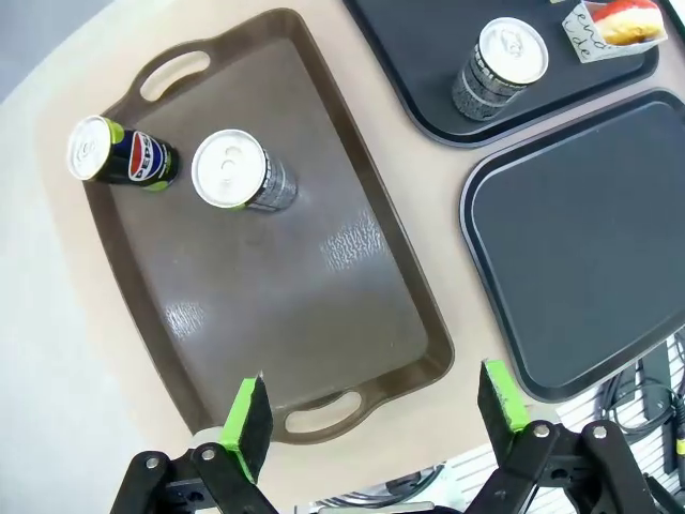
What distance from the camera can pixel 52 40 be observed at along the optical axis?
1.207 ft

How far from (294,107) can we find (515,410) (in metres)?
0.325

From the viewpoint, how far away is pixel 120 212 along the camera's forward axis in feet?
1.229

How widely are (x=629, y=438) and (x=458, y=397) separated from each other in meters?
0.442

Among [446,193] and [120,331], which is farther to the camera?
[120,331]

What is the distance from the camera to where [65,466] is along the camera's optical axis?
44.6 centimetres

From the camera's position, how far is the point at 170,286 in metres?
0.378

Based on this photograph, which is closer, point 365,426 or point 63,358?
point 365,426

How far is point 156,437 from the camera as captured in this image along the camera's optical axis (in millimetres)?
410

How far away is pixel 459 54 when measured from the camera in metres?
0.328

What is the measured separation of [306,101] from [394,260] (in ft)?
0.566

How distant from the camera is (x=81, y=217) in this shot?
385 millimetres

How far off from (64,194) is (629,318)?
67.3 cm

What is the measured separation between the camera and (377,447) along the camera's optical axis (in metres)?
0.384

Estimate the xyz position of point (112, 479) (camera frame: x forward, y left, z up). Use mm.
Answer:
(434, 336, -317)

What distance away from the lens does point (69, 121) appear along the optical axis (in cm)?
37.5

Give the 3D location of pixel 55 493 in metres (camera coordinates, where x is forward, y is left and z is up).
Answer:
(0.464, 0.517, -0.415)

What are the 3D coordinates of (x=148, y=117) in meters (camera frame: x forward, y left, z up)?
(0.360, 0.208, 0.156)

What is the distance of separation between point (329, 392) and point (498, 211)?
242 mm

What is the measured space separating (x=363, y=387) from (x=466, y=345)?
109 millimetres
